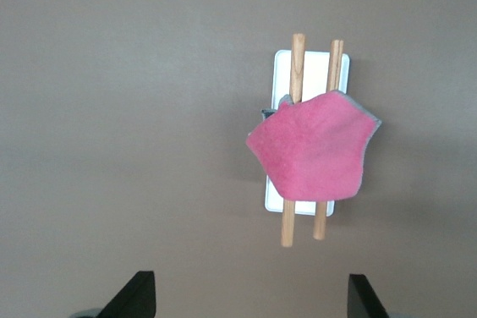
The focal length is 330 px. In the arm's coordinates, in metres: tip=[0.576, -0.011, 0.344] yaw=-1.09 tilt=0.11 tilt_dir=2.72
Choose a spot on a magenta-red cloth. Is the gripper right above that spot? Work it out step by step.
Magenta-red cloth: at (309, 146)
Where the gripper would land: (280, 192)
Offset right in the image ≈ 0.032 m
Offset up in the image ≈ 0.053 m
Image right, in the arm's axes = (cos(yaw), sin(yaw)) = (cos(-1.09), sin(-1.09)) = (0.462, -0.887)
Image up, in the arm's axes = (-sin(yaw), cos(yaw)) = (0.887, 0.462)
Move = offset right · image right + offset up · image up = 0.032 · (0.462, -0.887) + 0.053 · (0.887, 0.462) = (0.062, -0.004) m
Target = tip + move = (0.576, -0.011) + (0.062, -0.004) = (0.638, -0.015) m
Length of the move = √(0.062² + (-0.004)²) = 0.062 m
Lined up (within 0.02 m)? 0.062 ≥ 0.02, so no
